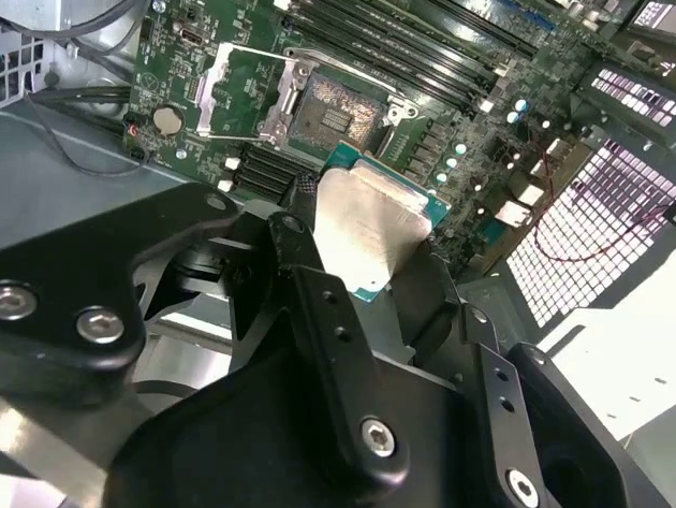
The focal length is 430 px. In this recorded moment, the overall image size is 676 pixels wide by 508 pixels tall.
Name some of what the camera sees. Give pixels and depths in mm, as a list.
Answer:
- flat silver-topped square cpu (369,226): 143 mm

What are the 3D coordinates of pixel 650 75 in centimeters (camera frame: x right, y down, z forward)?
(16.6, -9.4, 22.3)

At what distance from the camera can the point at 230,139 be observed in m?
0.319

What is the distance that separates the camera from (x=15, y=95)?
0.279 meters

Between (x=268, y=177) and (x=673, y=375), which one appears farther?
(x=673, y=375)

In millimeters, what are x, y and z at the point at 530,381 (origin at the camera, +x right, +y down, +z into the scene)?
(48, 32, 105)

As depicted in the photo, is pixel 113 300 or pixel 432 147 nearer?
pixel 113 300

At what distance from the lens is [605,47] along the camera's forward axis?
0.225 m

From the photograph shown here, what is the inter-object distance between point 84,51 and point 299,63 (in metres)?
0.158

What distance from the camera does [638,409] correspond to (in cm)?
53.0

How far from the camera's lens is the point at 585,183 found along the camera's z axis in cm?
28.4

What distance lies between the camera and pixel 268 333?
3.57 inches

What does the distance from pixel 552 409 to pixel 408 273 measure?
6.0 centimetres

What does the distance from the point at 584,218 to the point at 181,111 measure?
0.942ft

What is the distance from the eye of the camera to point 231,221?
0.333 ft

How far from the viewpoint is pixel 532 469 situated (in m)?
0.071

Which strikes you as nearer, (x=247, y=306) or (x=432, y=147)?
(x=247, y=306)

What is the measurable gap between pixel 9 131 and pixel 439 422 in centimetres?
34.8
